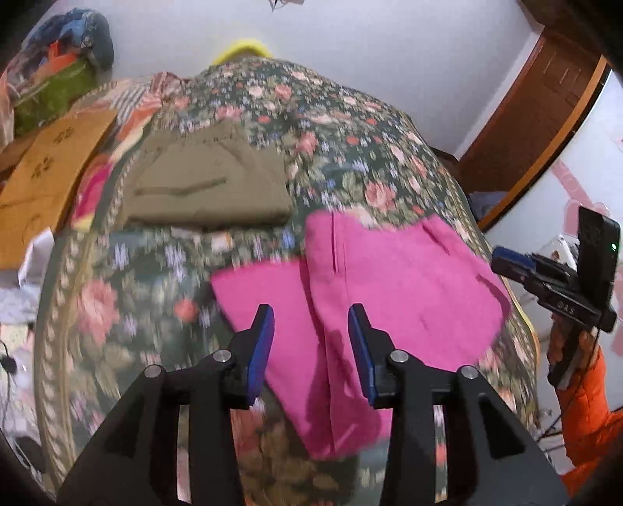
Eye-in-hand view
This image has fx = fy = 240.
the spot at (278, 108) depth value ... 47.7 centimetres
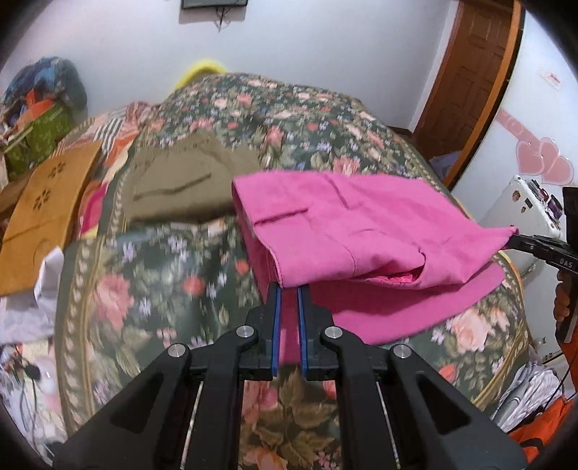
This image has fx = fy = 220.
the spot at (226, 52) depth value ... 102.9 centimetres
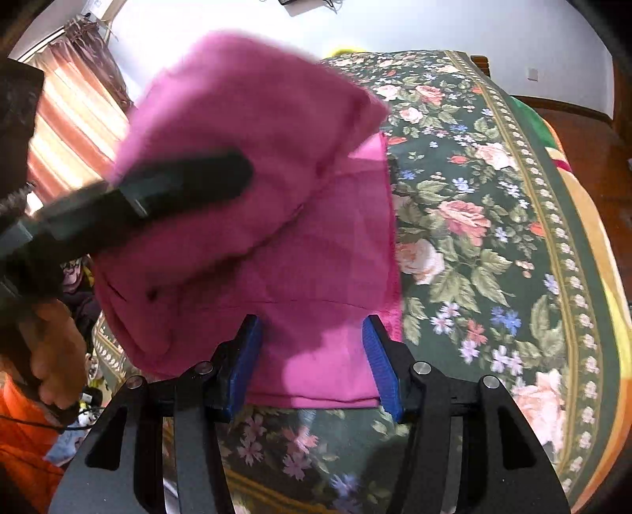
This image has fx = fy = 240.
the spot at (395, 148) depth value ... 27.3 centimetres
